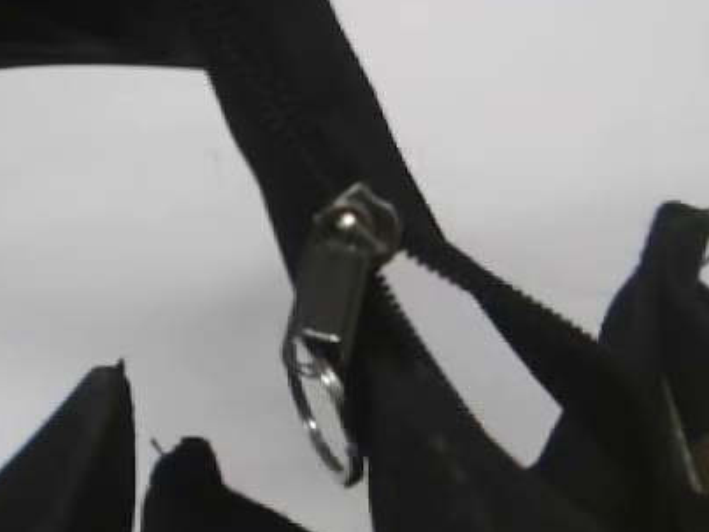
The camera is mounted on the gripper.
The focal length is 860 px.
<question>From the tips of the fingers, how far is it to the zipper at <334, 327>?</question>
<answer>0.8 in.</answer>
